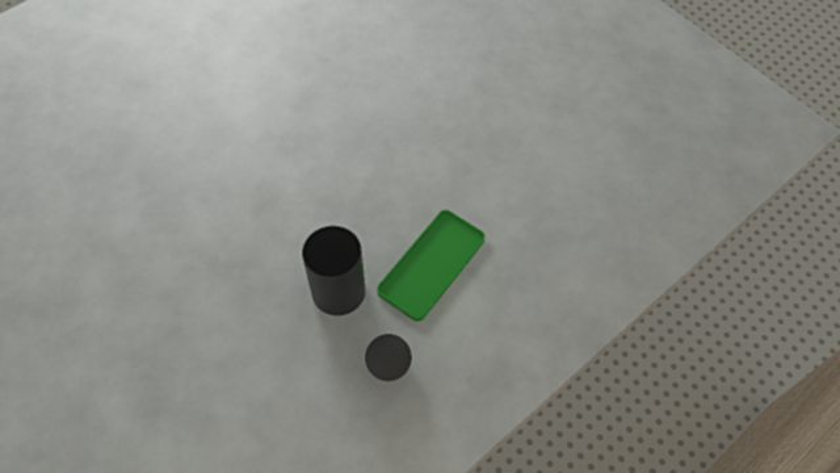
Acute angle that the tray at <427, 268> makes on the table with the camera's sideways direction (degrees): 54°
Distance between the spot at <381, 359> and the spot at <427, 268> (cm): 16.4 cm
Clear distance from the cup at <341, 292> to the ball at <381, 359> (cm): 5.8 cm
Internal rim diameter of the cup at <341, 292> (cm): 6.8 cm
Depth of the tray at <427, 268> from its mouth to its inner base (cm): 0.9 cm
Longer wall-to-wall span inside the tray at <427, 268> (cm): 15.2 cm
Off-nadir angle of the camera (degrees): 30°
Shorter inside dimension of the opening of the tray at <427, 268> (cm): 6.8 cm
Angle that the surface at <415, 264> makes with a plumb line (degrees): 90°
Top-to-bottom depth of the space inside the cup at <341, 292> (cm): 10.6 cm
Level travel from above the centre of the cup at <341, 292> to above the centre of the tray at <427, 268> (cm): 12.7 cm
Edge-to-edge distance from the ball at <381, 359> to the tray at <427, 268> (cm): 4.2 cm
